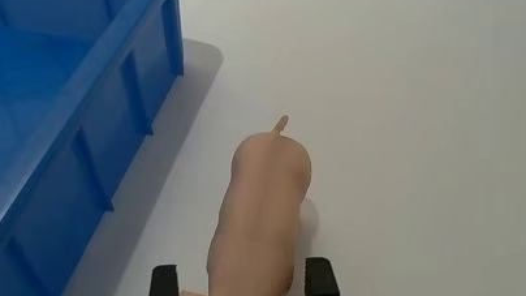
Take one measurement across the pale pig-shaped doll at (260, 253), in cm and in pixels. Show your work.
Actual size ≈ 2.7 cm
Edge pixels: (211, 243), (294, 261)
Size in pixels = sqrt((294 - 211)^2 + (261 - 243)^2) = 85 px
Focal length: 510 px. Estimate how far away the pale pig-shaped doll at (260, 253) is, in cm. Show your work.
Distance = focal length * actual size / size in pixels = 510 * 2.7 / 85 = 16.2 cm
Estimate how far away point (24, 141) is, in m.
0.253
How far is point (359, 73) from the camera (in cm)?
28.3
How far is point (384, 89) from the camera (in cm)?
27.4
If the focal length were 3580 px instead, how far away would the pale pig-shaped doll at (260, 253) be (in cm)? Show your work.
Distance = focal length * actual size / size in pixels = 3580 * 2.7 / 85 = 113.7 cm
